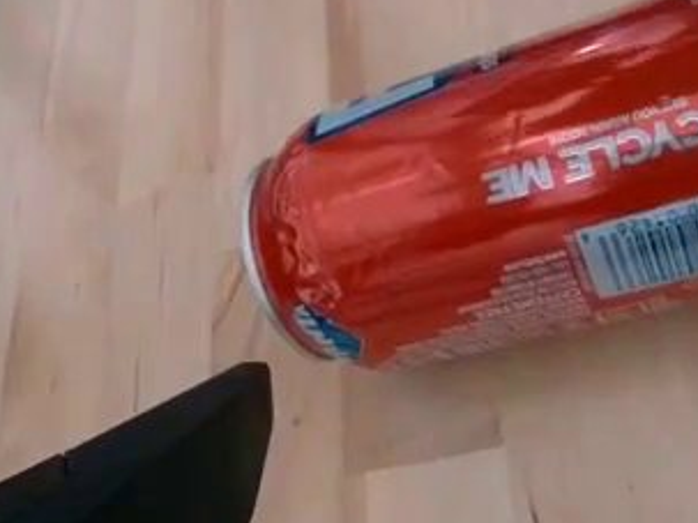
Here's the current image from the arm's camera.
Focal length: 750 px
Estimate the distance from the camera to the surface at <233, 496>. 9.4 cm
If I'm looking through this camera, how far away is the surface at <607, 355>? 17.9 cm
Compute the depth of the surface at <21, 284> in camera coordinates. 30.0 cm
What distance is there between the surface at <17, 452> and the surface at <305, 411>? 11.2 cm
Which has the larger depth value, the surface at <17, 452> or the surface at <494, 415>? the surface at <17, 452>
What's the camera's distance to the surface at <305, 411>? 21.7 cm
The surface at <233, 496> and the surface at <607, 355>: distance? 11.6 cm
